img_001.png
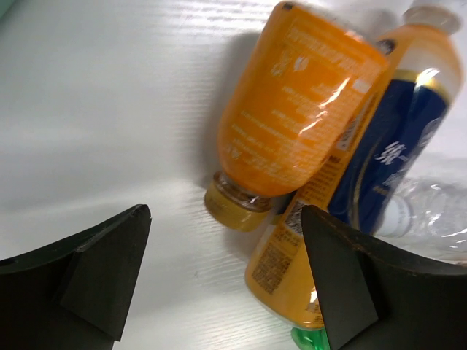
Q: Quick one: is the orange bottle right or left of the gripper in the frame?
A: Right
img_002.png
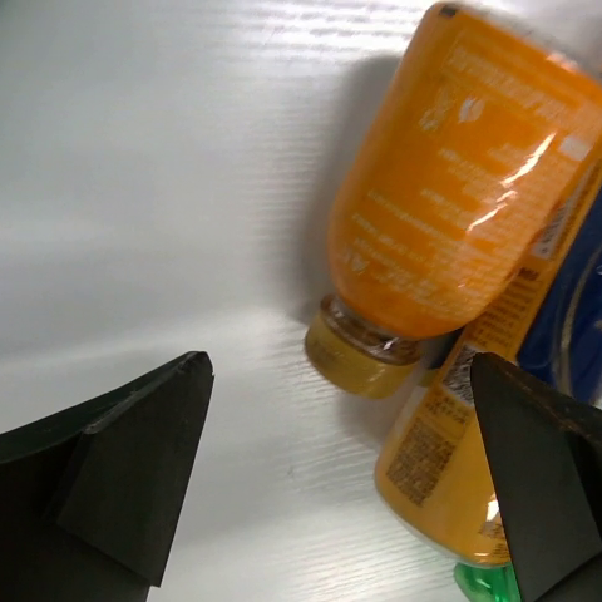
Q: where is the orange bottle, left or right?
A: Right
